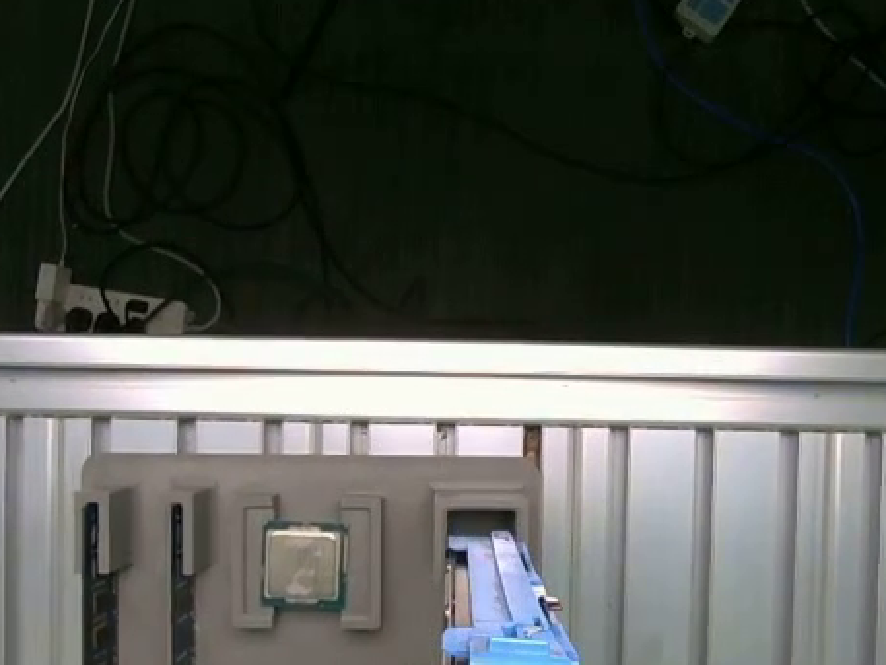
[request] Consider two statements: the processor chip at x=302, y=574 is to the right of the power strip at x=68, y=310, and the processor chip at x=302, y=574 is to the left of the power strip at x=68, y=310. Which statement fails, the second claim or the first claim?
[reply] the second claim
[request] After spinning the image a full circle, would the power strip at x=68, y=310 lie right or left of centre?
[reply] left
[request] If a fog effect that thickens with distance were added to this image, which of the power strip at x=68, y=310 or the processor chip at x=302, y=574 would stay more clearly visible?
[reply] the processor chip
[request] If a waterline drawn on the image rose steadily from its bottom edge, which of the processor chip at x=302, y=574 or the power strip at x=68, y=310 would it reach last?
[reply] the power strip
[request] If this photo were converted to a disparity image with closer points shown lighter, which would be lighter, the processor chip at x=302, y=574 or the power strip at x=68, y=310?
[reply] the processor chip
